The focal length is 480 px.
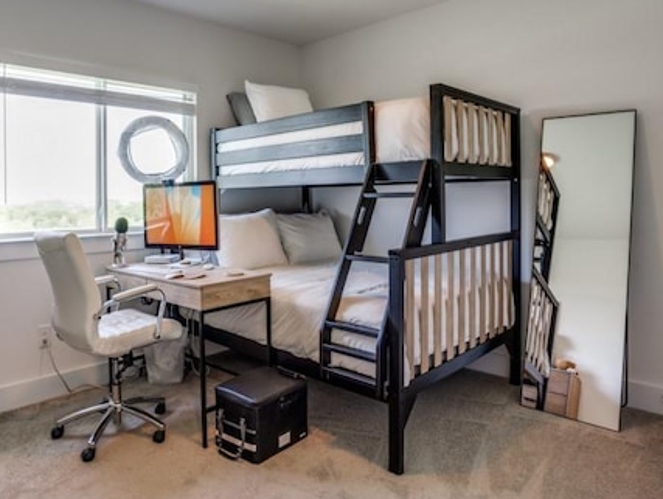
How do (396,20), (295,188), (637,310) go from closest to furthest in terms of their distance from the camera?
(637,310), (396,20), (295,188)

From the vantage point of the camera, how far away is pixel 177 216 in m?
2.94

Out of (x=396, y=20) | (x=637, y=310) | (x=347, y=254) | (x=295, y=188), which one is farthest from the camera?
(x=295, y=188)

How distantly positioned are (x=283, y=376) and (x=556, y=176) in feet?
6.37

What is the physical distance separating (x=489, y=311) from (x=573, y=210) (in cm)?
76

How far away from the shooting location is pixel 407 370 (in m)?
2.14

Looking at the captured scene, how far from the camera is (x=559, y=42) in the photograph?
2884mm

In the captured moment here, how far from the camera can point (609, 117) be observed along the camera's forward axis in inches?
107

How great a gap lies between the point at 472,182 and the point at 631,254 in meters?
0.99

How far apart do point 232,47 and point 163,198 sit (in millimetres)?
1471

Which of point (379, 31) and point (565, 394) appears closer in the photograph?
point (565, 394)

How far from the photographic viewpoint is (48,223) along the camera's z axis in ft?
9.26

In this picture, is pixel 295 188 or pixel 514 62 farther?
pixel 295 188

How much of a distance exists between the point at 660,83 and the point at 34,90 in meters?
3.49

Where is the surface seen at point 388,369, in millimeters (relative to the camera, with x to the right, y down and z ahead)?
(237, 503, 2140)

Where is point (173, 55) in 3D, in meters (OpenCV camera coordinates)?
(-1.15, -1.40, 3.27)

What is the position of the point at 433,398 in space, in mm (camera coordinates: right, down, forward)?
(584, 857, 2955)

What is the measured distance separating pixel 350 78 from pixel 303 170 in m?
1.44

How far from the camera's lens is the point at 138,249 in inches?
126

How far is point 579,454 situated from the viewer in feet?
7.75

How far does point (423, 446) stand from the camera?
2.39 metres

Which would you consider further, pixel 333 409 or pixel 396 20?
pixel 396 20

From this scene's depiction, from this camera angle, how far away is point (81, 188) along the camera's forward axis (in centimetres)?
296
